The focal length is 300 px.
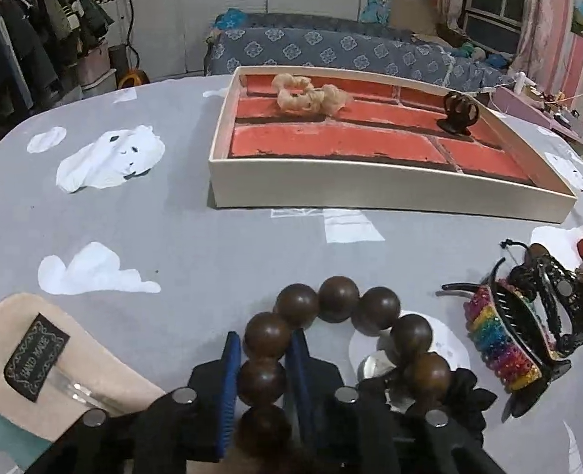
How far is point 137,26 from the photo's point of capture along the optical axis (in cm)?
236.4

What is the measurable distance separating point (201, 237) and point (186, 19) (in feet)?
11.381

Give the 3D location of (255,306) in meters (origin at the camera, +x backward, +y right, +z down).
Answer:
(-0.140, -0.017, 0.033)

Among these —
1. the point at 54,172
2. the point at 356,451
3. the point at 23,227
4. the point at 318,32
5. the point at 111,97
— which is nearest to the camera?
the point at 356,451

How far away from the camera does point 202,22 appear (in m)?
2.550

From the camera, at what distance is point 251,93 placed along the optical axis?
1.122ft

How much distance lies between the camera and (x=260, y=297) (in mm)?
143

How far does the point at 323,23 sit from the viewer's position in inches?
99.55

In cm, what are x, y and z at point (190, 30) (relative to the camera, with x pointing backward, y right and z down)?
(-257.8, -102.7, -229.1)

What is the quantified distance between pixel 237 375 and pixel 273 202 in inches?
4.45

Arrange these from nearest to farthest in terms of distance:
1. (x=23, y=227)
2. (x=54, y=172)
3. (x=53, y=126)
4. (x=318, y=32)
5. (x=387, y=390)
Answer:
(x=387, y=390)
(x=23, y=227)
(x=54, y=172)
(x=53, y=126)
(x=318, y=32)

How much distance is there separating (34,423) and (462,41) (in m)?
3.666

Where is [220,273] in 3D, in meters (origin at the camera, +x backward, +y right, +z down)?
(-0.152, -0.037, 0.019)

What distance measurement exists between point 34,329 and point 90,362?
27 millimetres

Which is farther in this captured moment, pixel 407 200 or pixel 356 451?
pixel 407 200

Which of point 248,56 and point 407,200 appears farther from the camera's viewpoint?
point 248,56

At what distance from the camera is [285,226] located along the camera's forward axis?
17.9 cm

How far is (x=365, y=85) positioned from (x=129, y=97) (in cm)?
32.1

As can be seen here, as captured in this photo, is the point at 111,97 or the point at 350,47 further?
the point at 350,47

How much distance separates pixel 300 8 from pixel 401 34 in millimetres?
1129

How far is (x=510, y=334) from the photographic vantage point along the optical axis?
111mm

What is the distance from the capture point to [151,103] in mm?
318

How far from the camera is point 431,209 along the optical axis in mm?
199
